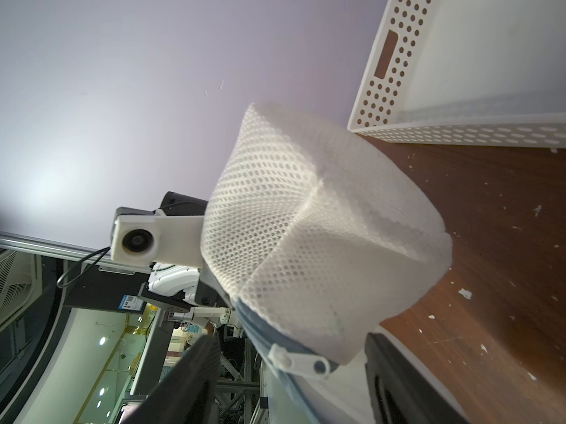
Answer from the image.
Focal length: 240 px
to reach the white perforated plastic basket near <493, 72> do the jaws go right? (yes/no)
yes
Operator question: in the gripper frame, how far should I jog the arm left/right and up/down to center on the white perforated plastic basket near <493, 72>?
right: 0.234 m, up: 0.102 m
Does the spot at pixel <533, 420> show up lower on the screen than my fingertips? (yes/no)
yes
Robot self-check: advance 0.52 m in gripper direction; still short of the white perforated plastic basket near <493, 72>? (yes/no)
no
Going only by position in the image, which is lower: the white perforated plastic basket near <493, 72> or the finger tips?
the finger tips
